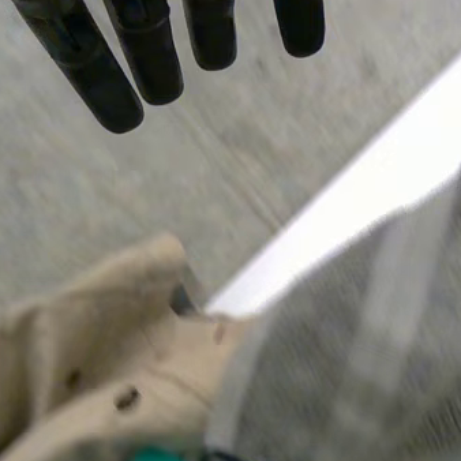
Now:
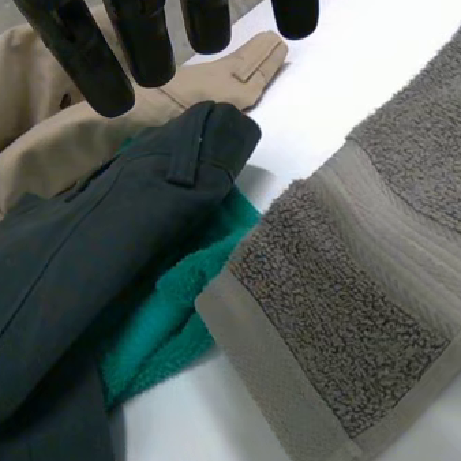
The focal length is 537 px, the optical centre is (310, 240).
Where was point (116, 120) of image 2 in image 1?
[126, 430]
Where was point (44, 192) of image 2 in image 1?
out of view
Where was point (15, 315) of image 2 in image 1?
out of view
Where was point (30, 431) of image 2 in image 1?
out of view
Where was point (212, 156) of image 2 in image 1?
out of view
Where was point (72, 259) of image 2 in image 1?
out of view
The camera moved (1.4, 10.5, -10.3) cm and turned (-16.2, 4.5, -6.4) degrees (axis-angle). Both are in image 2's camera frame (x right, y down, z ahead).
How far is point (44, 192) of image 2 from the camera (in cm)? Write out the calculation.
Same point in image 1: out of view, so can't triangulate
Depth ≈ 45.8 cm
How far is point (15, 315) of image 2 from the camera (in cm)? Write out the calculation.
Same point in image 1: out of view, so can't triangulate
Depth ≈ 22.5 cm
